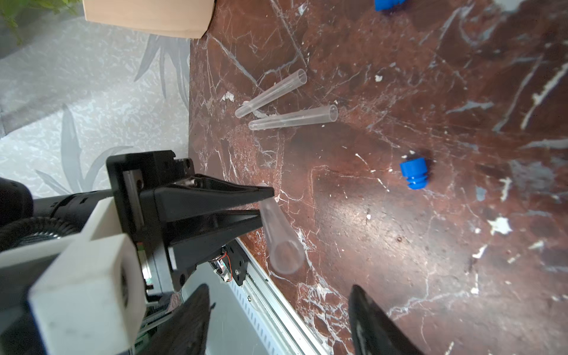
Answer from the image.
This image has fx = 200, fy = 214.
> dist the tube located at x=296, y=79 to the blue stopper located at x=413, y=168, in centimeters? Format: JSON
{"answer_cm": 15.0}
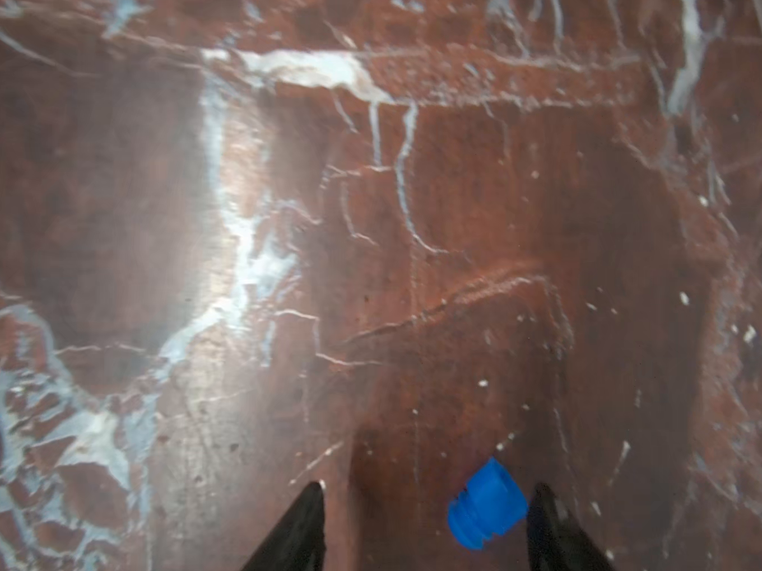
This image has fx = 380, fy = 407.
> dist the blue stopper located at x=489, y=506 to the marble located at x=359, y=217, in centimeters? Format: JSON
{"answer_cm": 8.6}
